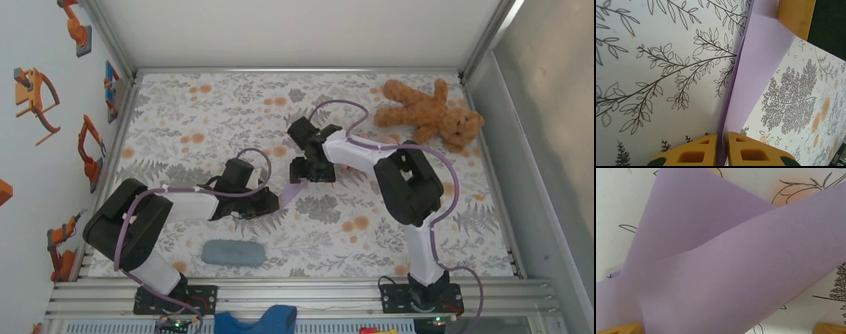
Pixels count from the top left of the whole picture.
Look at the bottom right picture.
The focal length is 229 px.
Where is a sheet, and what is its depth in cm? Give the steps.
Position in the image: (734, 280)
Edges: (658, 172), (763, 319)
Size in pixels = √((763 − 658)² + (319 − 172)²) = 181 px
Actual size ≈ 6.5 cm
Distance from the camera = focal length × actual size ÷ size in pixels = 229 × 6.5 ÷ 181 = 8.2 cm
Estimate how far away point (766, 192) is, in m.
0.08
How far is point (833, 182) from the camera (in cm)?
7.3
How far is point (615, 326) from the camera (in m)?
0.09
